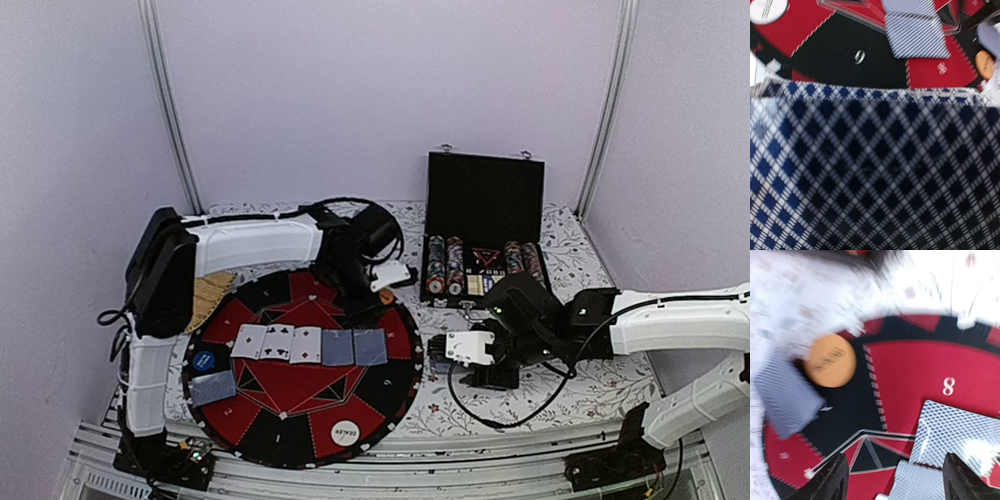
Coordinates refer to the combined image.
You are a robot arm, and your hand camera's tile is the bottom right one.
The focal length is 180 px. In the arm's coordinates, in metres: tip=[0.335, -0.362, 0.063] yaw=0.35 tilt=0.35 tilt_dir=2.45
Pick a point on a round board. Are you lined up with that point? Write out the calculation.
Round board: at (907, 367)
Where the gripper would land: (907, 422)
Error right in the image ~ -0.001 m
Error up in the image ~ 0.047 m
Image right, in the arm's axes = (cos(yaw), sin(yaw)) = (cos(0.35), sin(0.35)) = (0.939, 0.343)
Image up, in the arm's axes = (-sin(yaw), cos(yaw)) = (-0.343, 0.939)
Move = error right * image right + error up * image up = -0.001 * (0.939, 0.343) + 0.047 * (-0.343, 0.939) = (-0.017, 0.044) m
Goal = tip + move = (0.335, -0.362) + (-0.017, 0.044) = (0.318, -0.318) m
Distance to move = sqrt((-0.017)**2 + 0.044**2) = 0.047 m
Lined up (within 0.02 m)? 0.047 >= 0.02, so no
